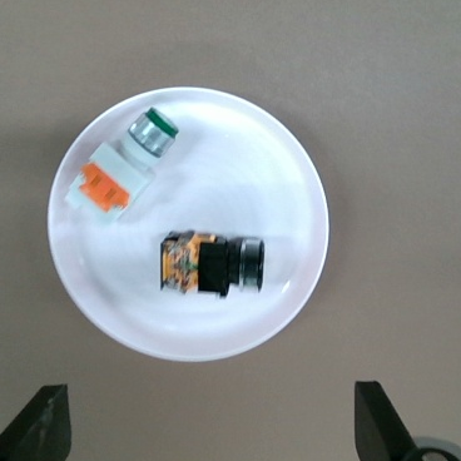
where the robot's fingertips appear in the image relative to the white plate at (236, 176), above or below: below
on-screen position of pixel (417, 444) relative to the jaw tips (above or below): below
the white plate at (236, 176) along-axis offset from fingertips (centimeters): 16.9
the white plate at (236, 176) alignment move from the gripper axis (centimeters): right 0.8 / up 6.7
